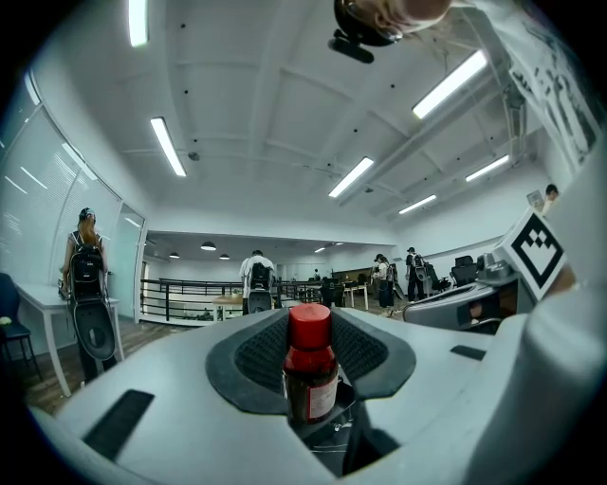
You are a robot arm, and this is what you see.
Which of point (337, 197) and point (291, 249) is at the greater distance from the camera? Answer: point (291, 249)
How far do you reckon point (315, 153) is from point (319, 217)? (in m) Answer: 1.82 meters
How far off is point (282, 147) from whoever took this picture? (in m) Answer: 2.63 meters
Let me know the depth of point (338, 240). (in m) Answer: 4.26 meters
Measure how far point (311, 200) and point (291, 249) are from each other. (in m) Answer: 2.33 meters
